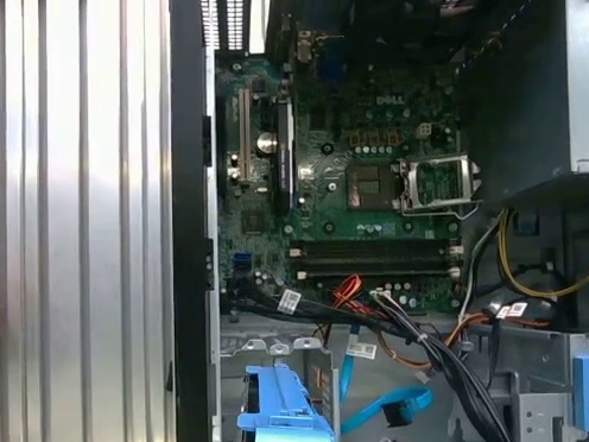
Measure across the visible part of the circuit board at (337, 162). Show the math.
Real size ≈ 19.3 cm
Endpoints: (334, 284), (340, 82)
Apparent size = √((340 − 334)² + (284 − 82)²) = 202 px
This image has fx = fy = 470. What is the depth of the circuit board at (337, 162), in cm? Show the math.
Distance = focal length × real size / apparent size = 470 × 19.3 / 202 = 44.9 cm
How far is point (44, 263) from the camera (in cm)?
45.7
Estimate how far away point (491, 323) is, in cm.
40.5
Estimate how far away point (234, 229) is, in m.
0.442
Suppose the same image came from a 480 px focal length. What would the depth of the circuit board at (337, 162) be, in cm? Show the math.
Distance = focal length × real size / apparent size = 480 × 19.3 / 202 = 45.9 cm
